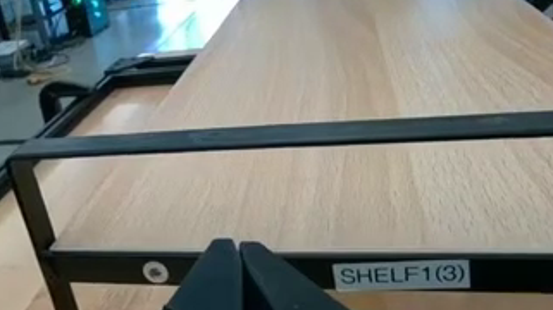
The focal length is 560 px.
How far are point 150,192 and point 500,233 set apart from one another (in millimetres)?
108

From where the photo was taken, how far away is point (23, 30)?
4.52 m

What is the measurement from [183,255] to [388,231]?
0.190 ft

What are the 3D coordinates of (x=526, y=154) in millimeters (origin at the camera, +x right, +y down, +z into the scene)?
(80, 0, 196)

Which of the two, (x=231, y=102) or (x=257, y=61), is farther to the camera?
(x=257, y=61)

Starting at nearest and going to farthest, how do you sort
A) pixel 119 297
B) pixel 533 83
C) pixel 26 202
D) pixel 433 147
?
pixel 26 202 → pixel 433 147 → pixel 533 83 → pixel 119 297

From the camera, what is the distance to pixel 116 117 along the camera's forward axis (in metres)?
0.68

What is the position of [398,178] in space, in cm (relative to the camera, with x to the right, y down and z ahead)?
(3.8, 0.8, 18.8)

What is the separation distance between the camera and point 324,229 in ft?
0.54

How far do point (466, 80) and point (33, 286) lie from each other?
31.7cm

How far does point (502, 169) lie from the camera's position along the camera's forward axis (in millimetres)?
188

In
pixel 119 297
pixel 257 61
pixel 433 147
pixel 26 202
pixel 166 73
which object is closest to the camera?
pixel 26 202

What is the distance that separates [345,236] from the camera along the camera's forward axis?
0.529 feet

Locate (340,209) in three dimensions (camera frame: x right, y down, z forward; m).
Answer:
(0.018, 0.017, 0.174)

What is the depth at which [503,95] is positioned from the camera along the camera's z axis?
0.24 m

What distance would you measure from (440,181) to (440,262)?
41 millimetres

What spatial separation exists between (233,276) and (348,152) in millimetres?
126

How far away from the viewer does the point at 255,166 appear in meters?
0.20

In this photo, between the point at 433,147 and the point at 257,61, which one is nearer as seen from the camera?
the point at 433,147

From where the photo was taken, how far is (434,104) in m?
0.24

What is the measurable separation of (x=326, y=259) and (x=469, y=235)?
3.9cm

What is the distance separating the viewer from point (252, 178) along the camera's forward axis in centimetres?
19.5

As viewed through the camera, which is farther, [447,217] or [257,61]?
[257,61]
